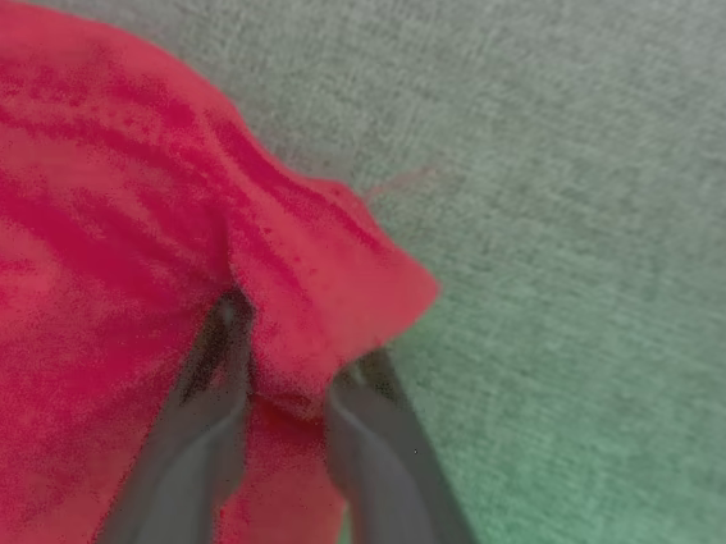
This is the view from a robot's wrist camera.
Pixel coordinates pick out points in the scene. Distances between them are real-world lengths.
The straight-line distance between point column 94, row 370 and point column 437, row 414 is 49 millimeters.
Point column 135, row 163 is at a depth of 82 millimeters.
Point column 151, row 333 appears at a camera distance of 87 millimeters.
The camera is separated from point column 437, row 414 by 96 millimeters.
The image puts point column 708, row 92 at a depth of 94 millimeters.
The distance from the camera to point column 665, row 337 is 98 millimeters.
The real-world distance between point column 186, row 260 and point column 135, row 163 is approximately 15 millimeters.
